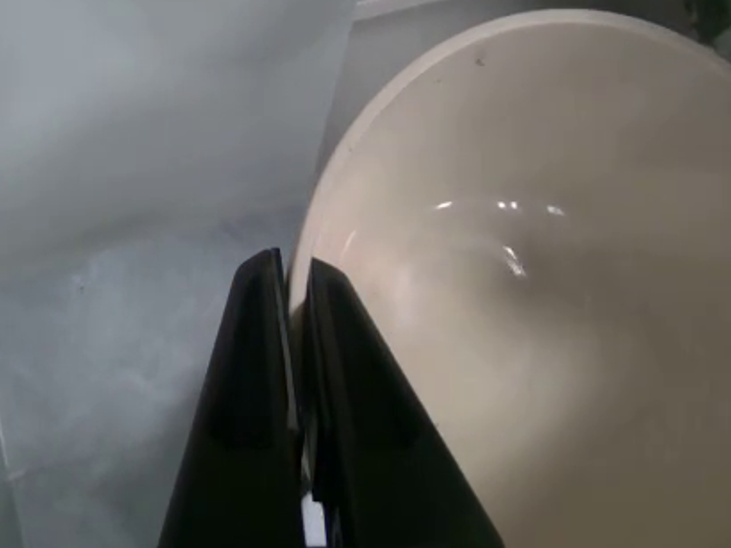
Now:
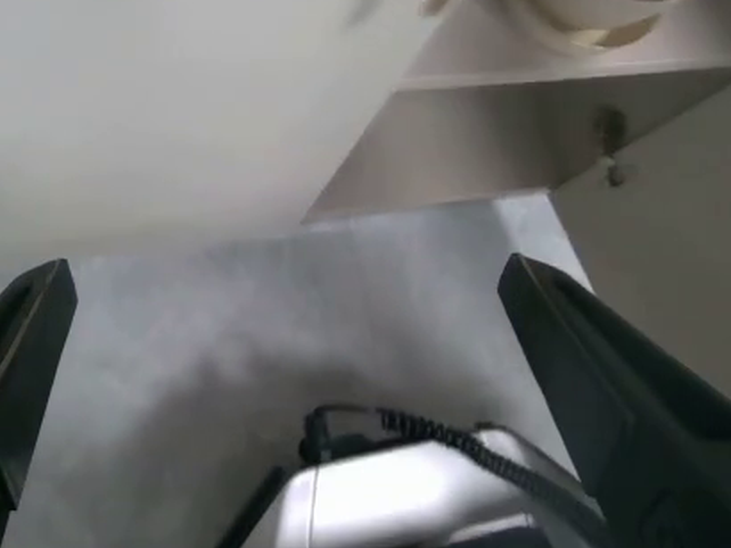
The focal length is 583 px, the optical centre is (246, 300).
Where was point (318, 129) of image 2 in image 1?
[271, 79]
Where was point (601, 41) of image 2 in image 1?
out of view
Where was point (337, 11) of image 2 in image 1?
out of view
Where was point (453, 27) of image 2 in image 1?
out of view
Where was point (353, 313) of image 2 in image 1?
hidden
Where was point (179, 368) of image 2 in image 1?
[205, 358]
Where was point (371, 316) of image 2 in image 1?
hidden
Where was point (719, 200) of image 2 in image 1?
out of view
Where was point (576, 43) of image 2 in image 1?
out of view
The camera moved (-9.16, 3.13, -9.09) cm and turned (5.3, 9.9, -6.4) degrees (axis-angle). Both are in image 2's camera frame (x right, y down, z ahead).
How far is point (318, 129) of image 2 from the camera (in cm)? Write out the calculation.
Same point in image 1: (271, 79)
Lens distortion: small
Corrected for the turn = (271, 79) rotated by (-5.3, -9.9, 6.4) degrees = (192, 136)
Disparity in x = 192 - 318 = -126 px
Pixels from centre = 192 - 246 = -54 px
Depth = (focal length · move right - pixels from centre · move ahead) / disparity = (583 · (-9.16) - (-54) · (-9.09)) / (-126) = (-5340.28 - 490.86) / (-126) = -5831.14 / (-126) = 46.3 cm
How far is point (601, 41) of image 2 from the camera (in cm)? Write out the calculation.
Same point in image 1: out of view, so can't triangulate
Estimated depth ≈ 47.7 cm
